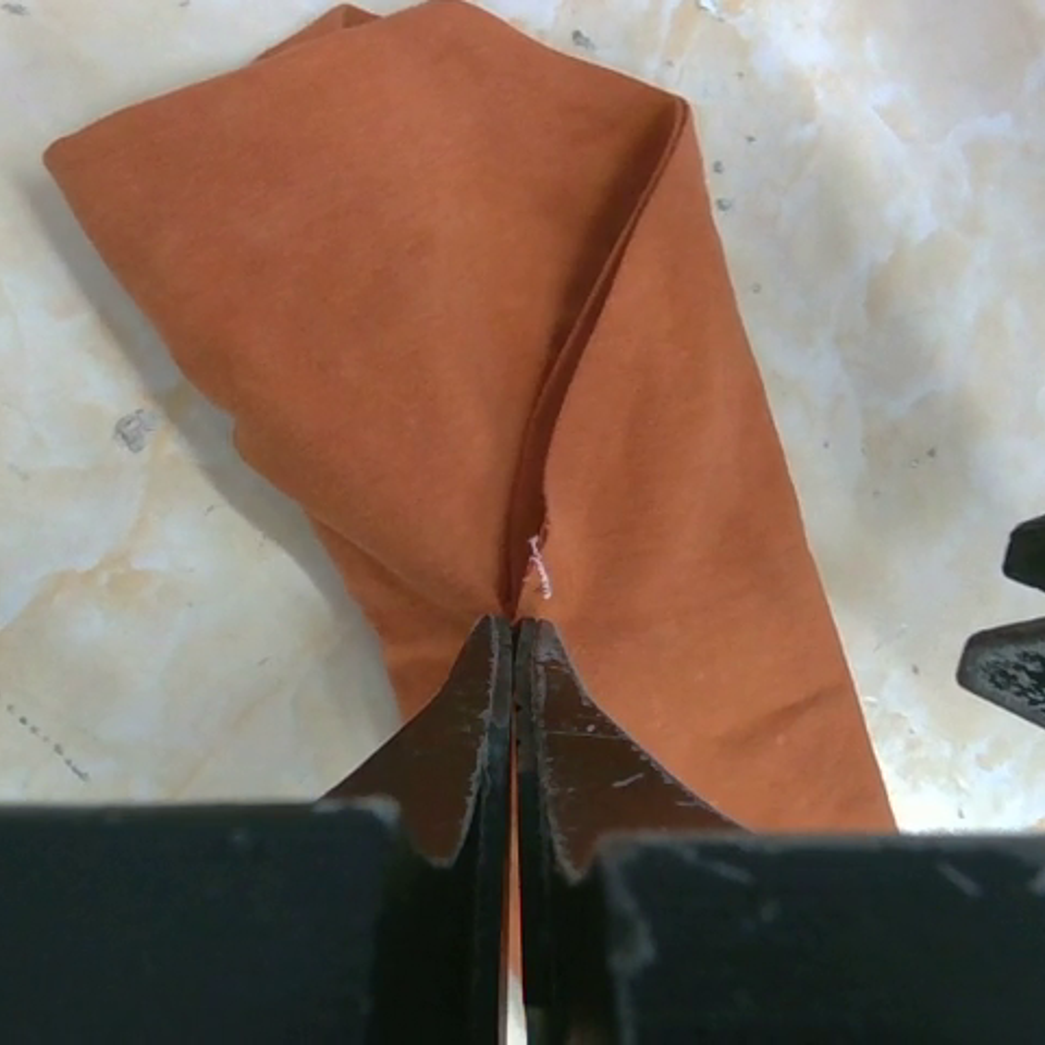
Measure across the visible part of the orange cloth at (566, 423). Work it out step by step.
Physical span: about 9.1 cm
Endpoints: (342, 572), (736, 311)
Span in pixels = sqrt((736 - 342)^2 + (572 - 311)^2) = 473 px
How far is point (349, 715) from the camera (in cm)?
17.4
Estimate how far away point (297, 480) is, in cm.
15.7
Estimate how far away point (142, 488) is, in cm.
16.0
